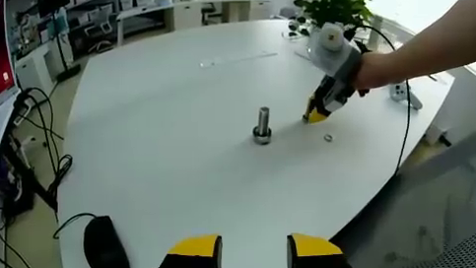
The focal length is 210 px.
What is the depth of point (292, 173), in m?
0.34
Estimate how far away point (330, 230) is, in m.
0.27
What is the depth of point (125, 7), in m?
3.53
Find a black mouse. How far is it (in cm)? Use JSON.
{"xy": [106, 249], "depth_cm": 20.8}
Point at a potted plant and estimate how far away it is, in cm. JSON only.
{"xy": [335, 3], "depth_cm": 78.9}
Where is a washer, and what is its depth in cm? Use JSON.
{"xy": [328, 138], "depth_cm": 40.8}
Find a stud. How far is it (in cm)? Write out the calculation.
Pixel: (262, 124)
Edge pixels: (262, 106), (262, 144)
Size in the image = 144 - 106 = 38 px
Physical size ≈ 7.0 cm
Distance = focal length * physical size / size in the image = 210 * 7.0 / 38 = 38.7 cm
